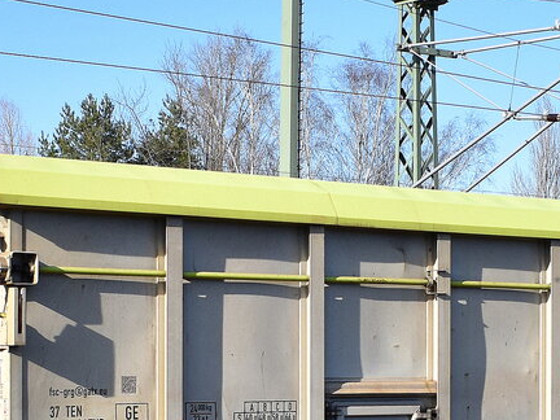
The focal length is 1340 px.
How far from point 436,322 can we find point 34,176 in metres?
3.20

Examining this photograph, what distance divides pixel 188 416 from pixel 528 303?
117 inches

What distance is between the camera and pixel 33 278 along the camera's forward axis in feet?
28.1

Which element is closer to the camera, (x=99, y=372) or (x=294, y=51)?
(x=99, y=372)

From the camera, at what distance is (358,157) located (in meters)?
49.2

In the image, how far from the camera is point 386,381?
9992 millimetres

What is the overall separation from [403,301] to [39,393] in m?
2.82

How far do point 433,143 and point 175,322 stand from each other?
1008 cm

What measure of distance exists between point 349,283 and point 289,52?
6.27 meters

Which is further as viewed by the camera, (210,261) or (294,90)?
(294,90)

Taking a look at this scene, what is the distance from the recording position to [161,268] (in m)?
9.20

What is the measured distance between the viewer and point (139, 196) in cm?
905

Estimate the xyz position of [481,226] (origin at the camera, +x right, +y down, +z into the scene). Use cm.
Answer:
(154, 12, 1024)

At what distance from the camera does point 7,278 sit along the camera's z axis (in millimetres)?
8571

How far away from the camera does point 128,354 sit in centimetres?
913

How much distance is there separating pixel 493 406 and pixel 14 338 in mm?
3791

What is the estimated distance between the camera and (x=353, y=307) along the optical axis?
9.88 meters

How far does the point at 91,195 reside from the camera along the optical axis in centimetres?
890

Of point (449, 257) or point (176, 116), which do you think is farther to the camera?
point (176, 116)

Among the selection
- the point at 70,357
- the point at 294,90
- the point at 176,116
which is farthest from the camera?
the point at 176,116

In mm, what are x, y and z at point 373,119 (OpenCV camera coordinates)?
(3419, -3271, 49012)

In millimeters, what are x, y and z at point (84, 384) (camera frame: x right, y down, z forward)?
(-1275, 1150, 8984)

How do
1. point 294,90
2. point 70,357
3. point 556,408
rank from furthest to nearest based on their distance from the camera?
point 294,90
point 556,408
point 70,357
